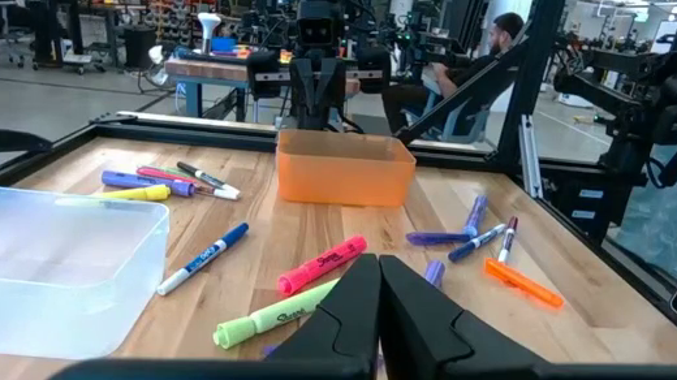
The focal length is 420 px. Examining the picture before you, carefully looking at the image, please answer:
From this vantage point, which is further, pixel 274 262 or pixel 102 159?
pixel 102 159

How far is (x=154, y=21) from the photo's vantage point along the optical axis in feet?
13.747

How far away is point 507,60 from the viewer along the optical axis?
728 mm

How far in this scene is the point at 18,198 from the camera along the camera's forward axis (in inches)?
14.36

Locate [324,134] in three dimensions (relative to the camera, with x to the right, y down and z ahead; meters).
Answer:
(-0.020, -0.082, 0.632)

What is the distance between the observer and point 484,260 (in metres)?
0.472

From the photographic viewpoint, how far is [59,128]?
126.74 inches

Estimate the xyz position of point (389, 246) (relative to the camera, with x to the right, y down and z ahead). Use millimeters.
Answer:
(59, 65, 481)

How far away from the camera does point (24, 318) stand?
0.267 meters

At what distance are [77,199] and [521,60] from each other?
26.95 inches

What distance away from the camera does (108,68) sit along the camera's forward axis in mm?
4938

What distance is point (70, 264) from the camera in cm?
37.9

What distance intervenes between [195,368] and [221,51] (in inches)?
74.27

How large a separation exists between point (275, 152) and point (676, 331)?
59.8cm

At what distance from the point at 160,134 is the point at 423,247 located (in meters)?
0.504

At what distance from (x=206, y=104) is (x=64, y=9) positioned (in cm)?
359.1

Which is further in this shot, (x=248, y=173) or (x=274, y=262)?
(x=248, y=173)

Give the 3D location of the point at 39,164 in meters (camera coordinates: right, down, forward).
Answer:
(-0.404, -0.034, 0.573)

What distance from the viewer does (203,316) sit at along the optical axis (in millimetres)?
340

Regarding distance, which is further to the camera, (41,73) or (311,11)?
(41,73)

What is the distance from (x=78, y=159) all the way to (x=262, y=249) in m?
0.364

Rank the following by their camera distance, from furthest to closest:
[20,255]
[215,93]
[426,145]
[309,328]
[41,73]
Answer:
[41,73] > [215,93] > [426,145] > [20,255] > [309,328]

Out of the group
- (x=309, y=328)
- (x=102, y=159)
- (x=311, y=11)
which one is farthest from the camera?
(x=102, y=159)
